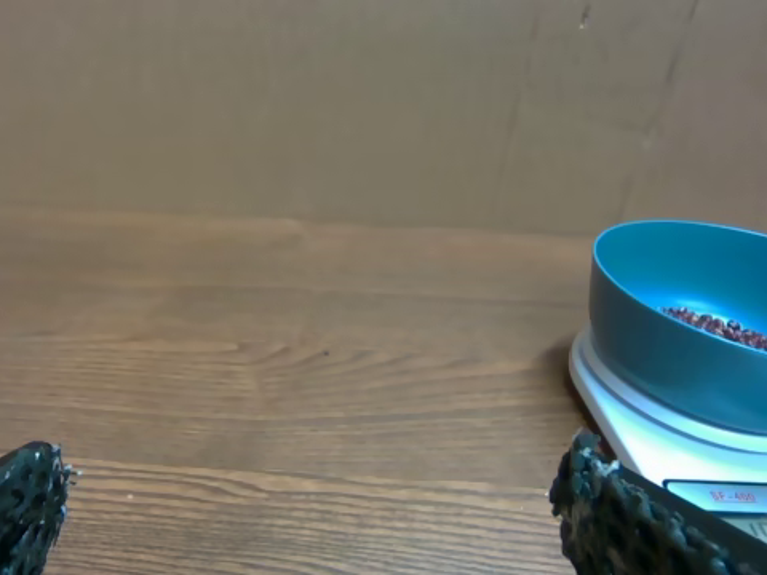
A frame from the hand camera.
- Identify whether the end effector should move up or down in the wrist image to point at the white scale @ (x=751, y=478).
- down
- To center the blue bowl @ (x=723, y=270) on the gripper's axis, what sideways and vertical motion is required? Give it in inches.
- 11.5 inches to the right / 3.1 inches down
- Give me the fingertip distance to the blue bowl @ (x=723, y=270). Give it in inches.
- 16.0 inches
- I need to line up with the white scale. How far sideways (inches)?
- 9.2 inches to the right
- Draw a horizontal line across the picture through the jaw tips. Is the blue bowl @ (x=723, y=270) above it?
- yes
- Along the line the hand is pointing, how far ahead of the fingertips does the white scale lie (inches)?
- 5.3 inches
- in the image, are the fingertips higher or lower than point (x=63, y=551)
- higher
